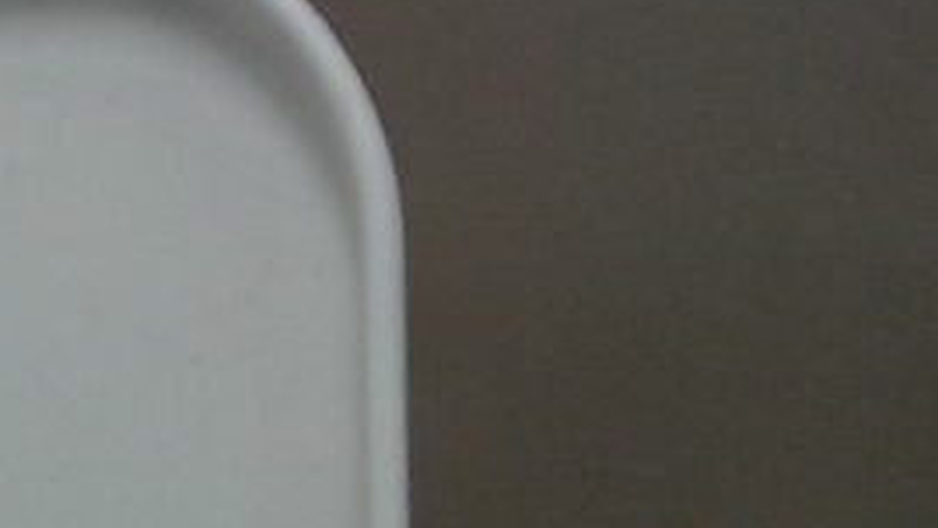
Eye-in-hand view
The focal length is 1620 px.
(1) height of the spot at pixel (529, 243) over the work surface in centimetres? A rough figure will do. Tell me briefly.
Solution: Its height is 0 cm.
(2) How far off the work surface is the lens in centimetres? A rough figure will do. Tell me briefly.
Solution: The camera is at 24 cm.
